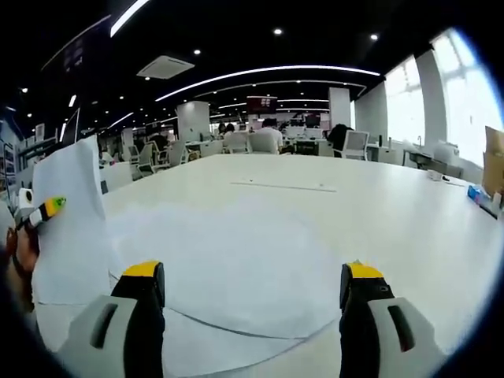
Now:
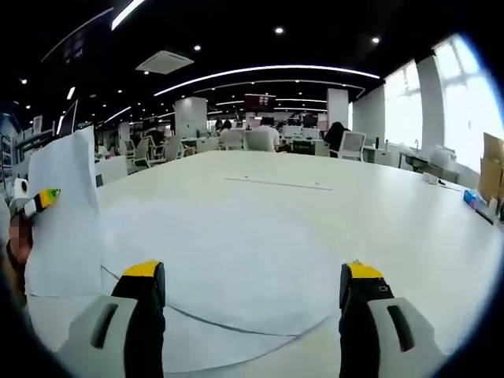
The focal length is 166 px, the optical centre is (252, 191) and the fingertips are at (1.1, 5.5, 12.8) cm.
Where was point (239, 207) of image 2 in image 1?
[244, 211]
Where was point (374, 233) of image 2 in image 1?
[378, 233]
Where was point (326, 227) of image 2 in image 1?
[330, 229]
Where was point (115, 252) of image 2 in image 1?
[120, 258]
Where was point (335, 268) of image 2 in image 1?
[337, 270]
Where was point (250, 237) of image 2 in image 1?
[255, 241]
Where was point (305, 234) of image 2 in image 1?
[310, 237]
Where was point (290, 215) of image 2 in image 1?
[295, 218]
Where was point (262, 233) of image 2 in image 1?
[267, 237]
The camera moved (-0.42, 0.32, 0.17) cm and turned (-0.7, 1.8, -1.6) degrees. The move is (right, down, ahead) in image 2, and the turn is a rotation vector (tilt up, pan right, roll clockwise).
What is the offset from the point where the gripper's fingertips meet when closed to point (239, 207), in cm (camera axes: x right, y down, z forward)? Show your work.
Match in image 1: (244, 211)
Lens distortion: small
With the camera's turn undone = (244, 211) rotated by (0.7, -1.8, 1.6) degrees = (238, 209)
Shift in y = 209 − 207 = 2 px, too small to triangulate
Depth ≈ 30.3 cm
Right of the camera = (x − centre x) × depth ÷ focal length = (239 − 252) × 30.3 ÷ 166 = -2.4 cm
Down from the camera = (y − centre y) × depth ÷ focal length = (207 − 191) × 30.3 ÷ 166 = 2.9 cm
From the fingertips = (right, down, depth) − fingertips = (-2.4, 2.9, 30.3) − (1.1, 5.5, 12.8) = (-3.5, -2.6, 17.5) cm
Would closing now pinch that exact spot? no
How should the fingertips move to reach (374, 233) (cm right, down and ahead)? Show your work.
Match in image 1: (378, 233)
Lens distortion: too large to triangulate
Depth ≈ 20.4 cm
Right of the camera ≈ 19.3 cm
Down from the camera ≈ 6.7 cm
From the fingertips = (right, down, depth) − fingertips = (19.3, 6.7, 20.4) − (1.1, 5.5, 12.8) = (18.2, 1.2, 7.6) cm
Would closing now pinch that exact spot? no
